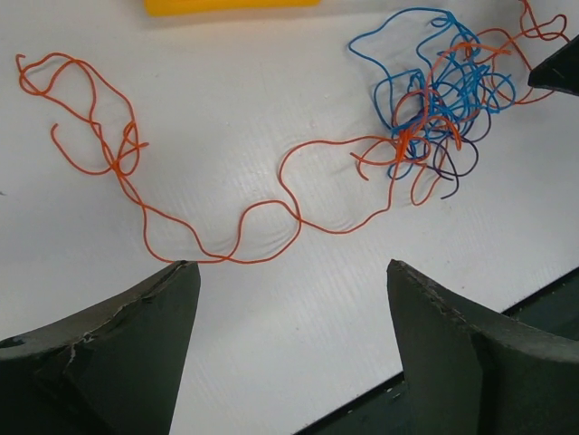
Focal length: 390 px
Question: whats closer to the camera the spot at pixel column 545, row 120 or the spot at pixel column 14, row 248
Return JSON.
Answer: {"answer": "spot at pixel column 14, row 248"}

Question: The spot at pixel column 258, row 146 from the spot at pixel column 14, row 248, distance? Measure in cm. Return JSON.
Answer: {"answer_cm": 19.1}

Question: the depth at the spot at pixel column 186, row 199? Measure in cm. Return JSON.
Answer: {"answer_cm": 29.7}

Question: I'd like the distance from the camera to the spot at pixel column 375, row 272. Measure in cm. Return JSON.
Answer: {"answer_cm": 33.3}

